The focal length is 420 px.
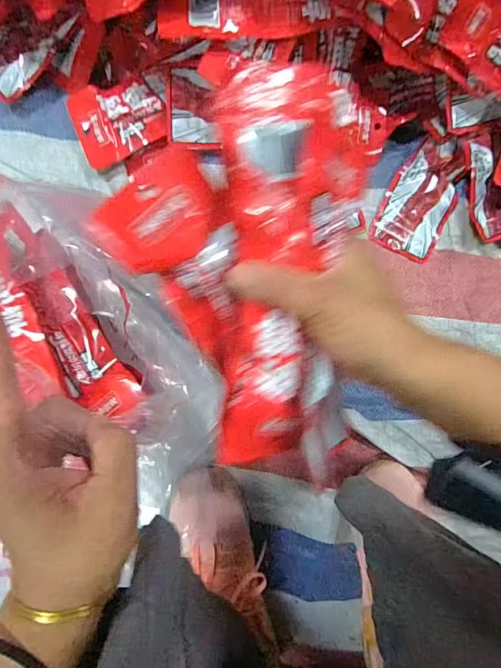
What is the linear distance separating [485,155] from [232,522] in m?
0.482

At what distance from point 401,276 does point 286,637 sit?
1.433ft

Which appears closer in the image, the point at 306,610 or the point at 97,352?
the point at 97,352

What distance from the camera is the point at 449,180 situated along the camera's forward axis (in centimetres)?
49.6

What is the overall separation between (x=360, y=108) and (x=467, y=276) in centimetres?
22.6

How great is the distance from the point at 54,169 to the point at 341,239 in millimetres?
382

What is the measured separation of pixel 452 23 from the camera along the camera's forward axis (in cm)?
41.8

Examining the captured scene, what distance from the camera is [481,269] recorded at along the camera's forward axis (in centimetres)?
51.1

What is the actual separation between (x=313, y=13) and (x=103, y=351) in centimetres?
37.5

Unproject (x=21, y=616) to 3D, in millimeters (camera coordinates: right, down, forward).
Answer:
(-116, 143, 199)

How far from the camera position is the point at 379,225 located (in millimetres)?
498

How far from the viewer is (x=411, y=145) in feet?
1.626

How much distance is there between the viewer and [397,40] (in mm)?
419

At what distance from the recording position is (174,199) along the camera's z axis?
0.248 metres

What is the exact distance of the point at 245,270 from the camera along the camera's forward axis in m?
0.256

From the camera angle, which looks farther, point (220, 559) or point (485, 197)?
point (485, 197)

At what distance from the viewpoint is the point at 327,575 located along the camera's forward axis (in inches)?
18.56

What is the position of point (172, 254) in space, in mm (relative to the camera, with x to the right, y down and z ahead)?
(-48, -47, 255)

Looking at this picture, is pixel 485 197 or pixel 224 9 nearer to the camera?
pixel 224 9

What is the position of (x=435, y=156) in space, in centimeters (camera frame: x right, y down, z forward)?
(20.8, -19.8, 49.3)

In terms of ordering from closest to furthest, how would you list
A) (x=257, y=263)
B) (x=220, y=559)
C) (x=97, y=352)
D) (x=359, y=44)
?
(x=257, y=263) → (x=97, y=352) → (x=220, y=559) → (x=359, y=44)

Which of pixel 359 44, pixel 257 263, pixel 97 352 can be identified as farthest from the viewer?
pixel 359 44

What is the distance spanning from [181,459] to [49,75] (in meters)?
0.454
